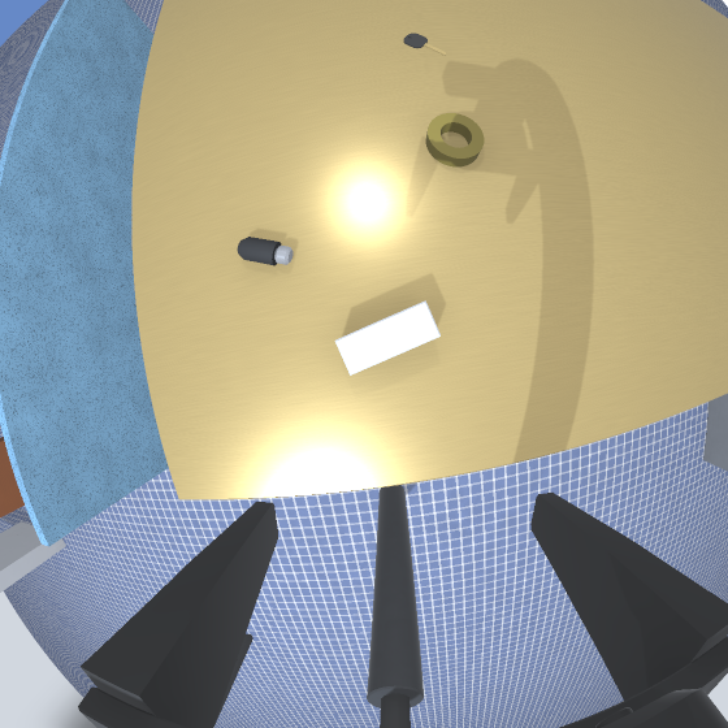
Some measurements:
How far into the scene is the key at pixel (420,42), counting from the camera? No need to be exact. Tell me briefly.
Maybe 11in.
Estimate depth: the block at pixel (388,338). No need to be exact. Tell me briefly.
About 11in.
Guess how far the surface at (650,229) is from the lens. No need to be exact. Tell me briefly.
About 11in.
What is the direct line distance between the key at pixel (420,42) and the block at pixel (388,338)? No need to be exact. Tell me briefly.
It's about 15in.
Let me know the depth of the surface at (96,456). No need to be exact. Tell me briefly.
Maybe 14in.
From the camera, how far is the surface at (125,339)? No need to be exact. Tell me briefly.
The camera is 18in from the surface at (125,339).
